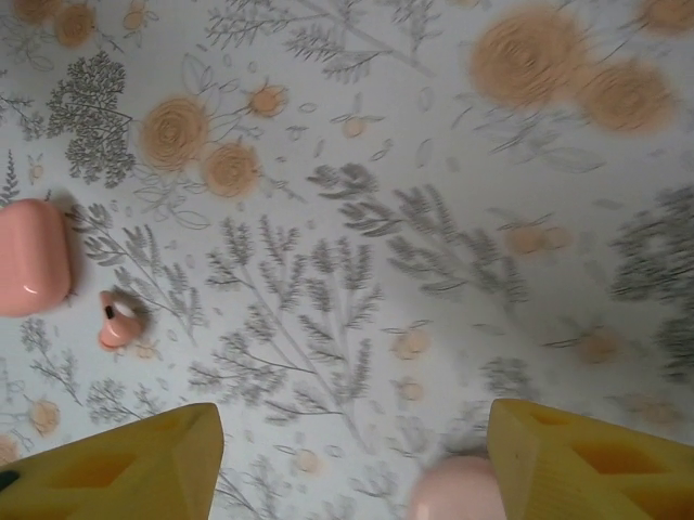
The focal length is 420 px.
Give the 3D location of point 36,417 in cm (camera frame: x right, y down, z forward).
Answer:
(-16.5, 8.3, 22.0)

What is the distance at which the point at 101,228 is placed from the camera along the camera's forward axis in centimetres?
22.5

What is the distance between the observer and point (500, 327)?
6.57 inches

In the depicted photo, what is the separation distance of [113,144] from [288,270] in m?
0.128

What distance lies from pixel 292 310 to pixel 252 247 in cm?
3.6

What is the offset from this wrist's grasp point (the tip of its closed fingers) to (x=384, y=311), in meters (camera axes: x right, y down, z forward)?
(0.013, -0.014, 0.087)

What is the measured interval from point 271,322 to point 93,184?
131 mm

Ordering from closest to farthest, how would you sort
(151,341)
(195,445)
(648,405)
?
1. (195,445)
2. (648,405)
3. (151,341)

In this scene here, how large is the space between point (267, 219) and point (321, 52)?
8.5cm

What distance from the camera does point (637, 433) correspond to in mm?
72

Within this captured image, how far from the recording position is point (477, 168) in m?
0.177

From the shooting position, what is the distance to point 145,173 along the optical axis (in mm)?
221

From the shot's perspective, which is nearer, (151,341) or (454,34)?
(454,34)

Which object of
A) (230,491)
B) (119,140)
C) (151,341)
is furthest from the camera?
(119,140)

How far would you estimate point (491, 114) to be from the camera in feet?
0.586

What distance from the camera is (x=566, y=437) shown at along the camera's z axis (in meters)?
0.072

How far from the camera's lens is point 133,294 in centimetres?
21.4

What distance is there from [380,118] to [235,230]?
85 millimetres

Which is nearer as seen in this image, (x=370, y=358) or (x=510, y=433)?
(x=510, y=433)

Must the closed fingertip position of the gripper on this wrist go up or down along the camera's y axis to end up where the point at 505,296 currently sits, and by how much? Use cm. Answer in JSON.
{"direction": "up", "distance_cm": 2.1}

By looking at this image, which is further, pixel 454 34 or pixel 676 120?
pixel 454 34

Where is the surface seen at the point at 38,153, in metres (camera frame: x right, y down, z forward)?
(-0.181, -0.062, 0.244)

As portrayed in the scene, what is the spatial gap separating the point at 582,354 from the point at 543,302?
0.023 meters

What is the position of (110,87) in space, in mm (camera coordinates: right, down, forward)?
(-135, -97, 236)

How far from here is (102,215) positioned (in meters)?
0.225

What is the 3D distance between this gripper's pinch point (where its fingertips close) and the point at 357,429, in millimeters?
90

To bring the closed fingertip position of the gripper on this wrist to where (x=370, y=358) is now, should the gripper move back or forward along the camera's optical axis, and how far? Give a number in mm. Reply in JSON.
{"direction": "forward", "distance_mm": 86}
